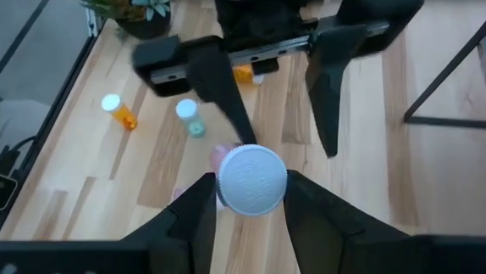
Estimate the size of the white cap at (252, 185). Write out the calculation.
True span ≈ 2.5 cm
Edges: (252, 145), (252, 215)
Apparent span = 215 - 145 = 70 px
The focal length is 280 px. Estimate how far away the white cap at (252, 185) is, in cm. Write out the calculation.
Distance = focal length * true span / apparent span = 280 * 2.5 / 70 = 10.0 cm
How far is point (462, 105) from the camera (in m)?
0.355
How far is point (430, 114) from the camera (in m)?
0.355
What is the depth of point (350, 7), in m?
0.174
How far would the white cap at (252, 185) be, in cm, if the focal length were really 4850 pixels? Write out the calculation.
Distance = focal length * true span / apparent span = 4850 * 2.5 / 70 = 173.2 cm
